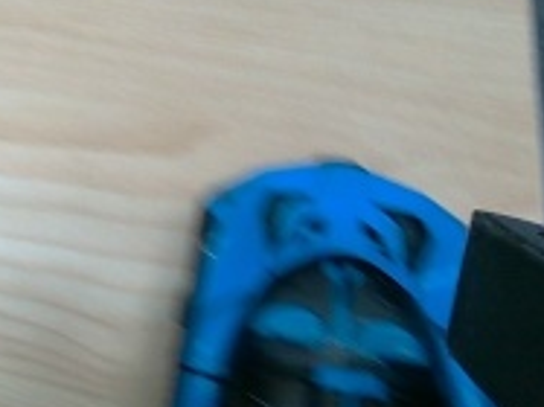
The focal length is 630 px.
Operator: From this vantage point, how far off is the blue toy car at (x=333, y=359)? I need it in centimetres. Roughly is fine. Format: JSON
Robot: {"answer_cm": 14}
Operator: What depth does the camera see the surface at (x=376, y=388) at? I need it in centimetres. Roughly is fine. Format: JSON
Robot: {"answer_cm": 14}
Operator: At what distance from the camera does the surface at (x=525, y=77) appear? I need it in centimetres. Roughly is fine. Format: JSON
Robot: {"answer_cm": 21}
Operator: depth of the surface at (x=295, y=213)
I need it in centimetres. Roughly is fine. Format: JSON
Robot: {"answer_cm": 16}
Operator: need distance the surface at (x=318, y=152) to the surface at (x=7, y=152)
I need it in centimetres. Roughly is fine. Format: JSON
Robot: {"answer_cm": 9}
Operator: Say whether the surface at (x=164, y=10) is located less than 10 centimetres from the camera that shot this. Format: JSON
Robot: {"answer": false}
